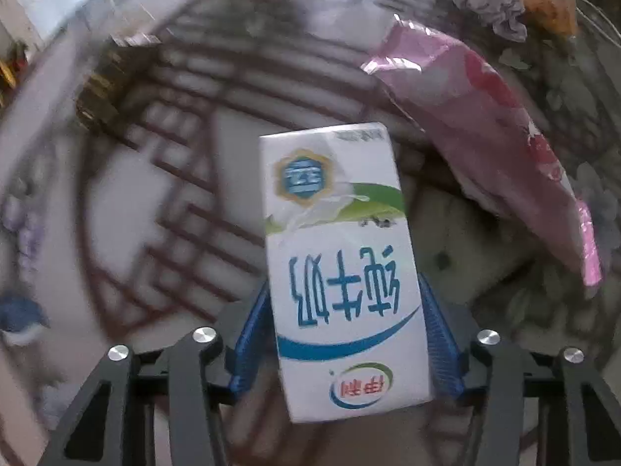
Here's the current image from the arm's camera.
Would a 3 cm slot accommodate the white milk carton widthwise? no
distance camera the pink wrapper about 12.3 cm
